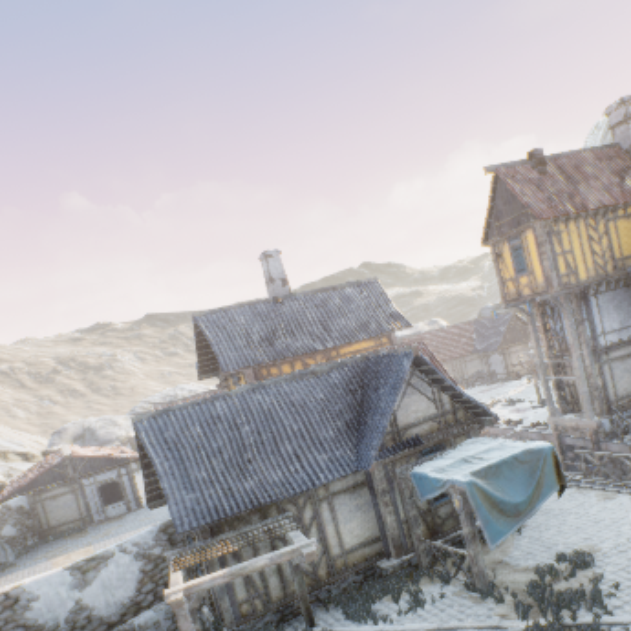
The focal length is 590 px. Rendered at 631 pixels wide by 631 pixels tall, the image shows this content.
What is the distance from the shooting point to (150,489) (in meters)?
18.4

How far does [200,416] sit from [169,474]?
6.96 feet

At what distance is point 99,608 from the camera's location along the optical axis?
16.1m

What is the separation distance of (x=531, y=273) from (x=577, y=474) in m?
9.10

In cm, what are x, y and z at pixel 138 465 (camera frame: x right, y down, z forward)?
(-1645, 1440, 5497)

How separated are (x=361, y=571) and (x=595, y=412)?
1478cm

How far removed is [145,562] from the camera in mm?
17167

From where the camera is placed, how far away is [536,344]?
2754cm

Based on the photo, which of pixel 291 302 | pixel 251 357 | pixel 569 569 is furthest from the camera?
pixel 291 302

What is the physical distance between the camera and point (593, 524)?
53.3 ft

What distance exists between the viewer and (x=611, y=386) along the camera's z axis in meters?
24.9

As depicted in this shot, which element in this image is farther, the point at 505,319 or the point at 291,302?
the point at 505,319

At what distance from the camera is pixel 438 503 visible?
685 inches

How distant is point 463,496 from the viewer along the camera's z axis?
13.9 meters

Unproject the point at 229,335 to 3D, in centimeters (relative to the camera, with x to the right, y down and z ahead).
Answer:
(-387, 113, 2753)

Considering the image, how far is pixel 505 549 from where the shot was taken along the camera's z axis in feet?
52.9

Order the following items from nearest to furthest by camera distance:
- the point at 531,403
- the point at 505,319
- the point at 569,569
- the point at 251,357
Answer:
1. the point at 569,569
2. the point at 251,357
3. the point at 531,403
4. the point at 505,319

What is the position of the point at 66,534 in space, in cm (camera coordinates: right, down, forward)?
(-1452, 1311, 3432)

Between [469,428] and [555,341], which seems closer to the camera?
[469,428]

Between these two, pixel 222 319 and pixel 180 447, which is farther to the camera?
pixel 222 319

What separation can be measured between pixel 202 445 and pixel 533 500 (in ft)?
30.1

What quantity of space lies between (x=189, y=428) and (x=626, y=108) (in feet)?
80.4

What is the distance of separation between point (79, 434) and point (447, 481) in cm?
5204
